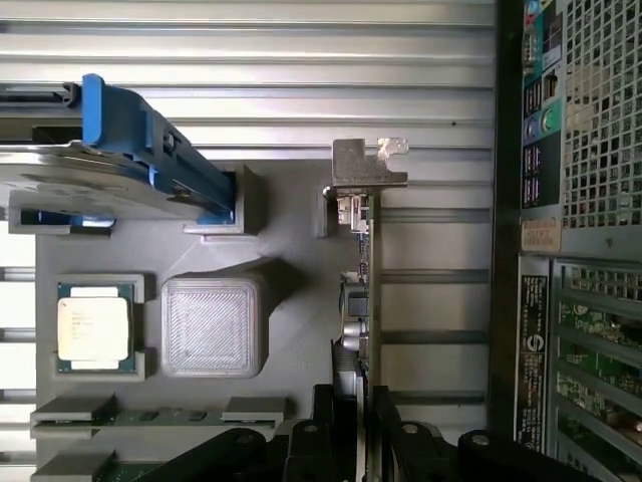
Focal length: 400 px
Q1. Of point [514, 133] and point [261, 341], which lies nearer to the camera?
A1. Point [261, 341].

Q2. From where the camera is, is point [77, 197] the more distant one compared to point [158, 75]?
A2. No.

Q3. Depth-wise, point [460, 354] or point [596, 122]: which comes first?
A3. Point [596, 122].

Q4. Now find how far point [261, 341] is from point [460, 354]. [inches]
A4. About 7.2 inches.

